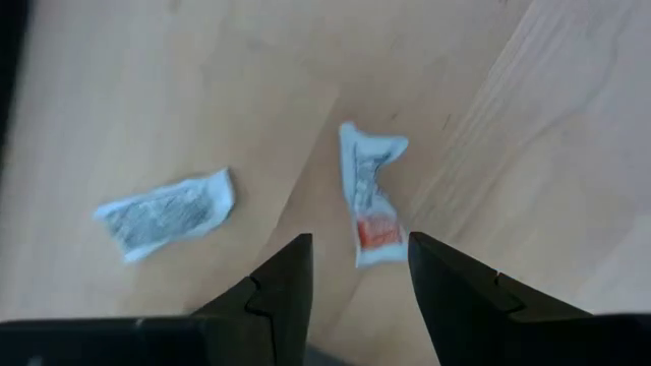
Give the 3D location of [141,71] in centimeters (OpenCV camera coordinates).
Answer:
(-6.9, -4.3, 12.2)

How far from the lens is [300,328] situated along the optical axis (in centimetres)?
8.3

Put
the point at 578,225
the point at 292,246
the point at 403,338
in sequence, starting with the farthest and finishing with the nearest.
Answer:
the point at 403,338 → the point at 578,225 → the point at 292,246

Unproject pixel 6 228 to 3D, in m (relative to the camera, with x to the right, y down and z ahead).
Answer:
(-0.141, 0.018, 0.143)

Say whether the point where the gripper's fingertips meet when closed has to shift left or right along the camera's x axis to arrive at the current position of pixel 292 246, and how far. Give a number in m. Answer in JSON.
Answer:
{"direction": "left", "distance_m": 0.020}

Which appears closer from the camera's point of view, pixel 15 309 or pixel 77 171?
pixel 77 171

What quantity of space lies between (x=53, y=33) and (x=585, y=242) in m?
0.229

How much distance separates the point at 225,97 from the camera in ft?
0.409

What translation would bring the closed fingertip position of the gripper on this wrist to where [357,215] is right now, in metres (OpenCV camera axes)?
(0.002, -0.007, 0.028)

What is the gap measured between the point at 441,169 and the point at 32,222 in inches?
6.97

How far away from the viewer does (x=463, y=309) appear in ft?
0.233

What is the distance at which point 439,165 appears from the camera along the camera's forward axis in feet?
0.436

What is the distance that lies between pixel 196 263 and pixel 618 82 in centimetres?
18.6

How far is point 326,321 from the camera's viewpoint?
0.521 feet

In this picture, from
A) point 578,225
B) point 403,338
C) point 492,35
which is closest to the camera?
point 492,35

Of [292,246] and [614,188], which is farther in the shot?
[614,188]

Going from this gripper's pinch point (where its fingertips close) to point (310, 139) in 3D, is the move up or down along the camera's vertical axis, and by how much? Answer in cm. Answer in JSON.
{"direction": "up", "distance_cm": 3.7}

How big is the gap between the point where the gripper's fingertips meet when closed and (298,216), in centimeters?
3.9

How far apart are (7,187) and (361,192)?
14.8cm

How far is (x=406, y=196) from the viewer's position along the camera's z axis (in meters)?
0.137

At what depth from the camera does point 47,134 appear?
0.425ft

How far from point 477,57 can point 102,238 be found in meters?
0.172

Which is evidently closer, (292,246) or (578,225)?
(292,246)

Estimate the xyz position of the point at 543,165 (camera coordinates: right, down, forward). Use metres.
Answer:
(0.087, -0.009, 0.132)

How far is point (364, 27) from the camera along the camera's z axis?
11.6 cm

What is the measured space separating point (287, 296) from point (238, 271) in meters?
0.088

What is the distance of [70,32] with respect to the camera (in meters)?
0.117
